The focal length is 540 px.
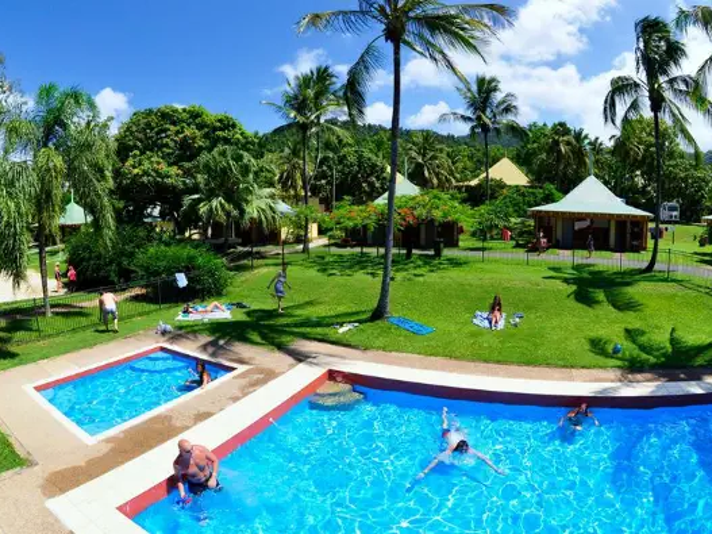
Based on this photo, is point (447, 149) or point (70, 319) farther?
point (447, 149)

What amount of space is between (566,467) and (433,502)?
2903 millimetres

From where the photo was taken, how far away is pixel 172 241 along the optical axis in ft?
90.9

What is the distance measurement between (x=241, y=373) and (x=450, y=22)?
458 inches

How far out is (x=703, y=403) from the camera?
41.0 feet

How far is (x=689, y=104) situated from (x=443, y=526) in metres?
20.9

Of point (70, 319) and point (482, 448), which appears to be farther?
point (70, 319)

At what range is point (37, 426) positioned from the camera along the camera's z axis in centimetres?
1071

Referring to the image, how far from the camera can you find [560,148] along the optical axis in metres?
54.2

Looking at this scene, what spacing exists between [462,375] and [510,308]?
6637 mm

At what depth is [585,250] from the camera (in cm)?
3612

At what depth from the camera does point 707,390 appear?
1261 cm

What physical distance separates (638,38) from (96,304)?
81.6ft

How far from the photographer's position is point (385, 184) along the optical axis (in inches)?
2332

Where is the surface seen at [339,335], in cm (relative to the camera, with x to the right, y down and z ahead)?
(-52, 217, 1704)

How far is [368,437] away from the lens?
38.1ft

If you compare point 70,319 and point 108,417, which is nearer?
point 108,417

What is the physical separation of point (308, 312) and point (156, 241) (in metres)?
11.4

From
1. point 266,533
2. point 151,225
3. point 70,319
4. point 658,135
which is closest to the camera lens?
point 266,533

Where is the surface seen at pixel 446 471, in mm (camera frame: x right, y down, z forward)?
(1728, 3903, 10384)

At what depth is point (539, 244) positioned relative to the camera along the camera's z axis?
112 ft

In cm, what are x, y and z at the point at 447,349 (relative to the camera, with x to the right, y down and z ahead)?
(263, 236, 1558)

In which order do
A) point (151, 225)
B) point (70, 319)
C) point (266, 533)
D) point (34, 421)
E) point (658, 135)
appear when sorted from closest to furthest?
point (266, 533)
point (34, 421)
point (70, 319)
point (658, 135)
point (151, 225)
